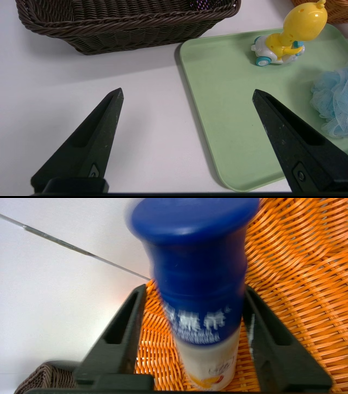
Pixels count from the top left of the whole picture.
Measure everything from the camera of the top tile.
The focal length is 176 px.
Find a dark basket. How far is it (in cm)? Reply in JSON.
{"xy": [122, 27], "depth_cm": 22.5}
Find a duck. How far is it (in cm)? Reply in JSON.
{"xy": [288, 40], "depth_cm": 28.9}
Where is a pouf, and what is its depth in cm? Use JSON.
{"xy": [331, 100], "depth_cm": 28.4}
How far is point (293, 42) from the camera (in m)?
0.294
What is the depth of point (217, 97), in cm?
30.7
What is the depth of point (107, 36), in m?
0.257
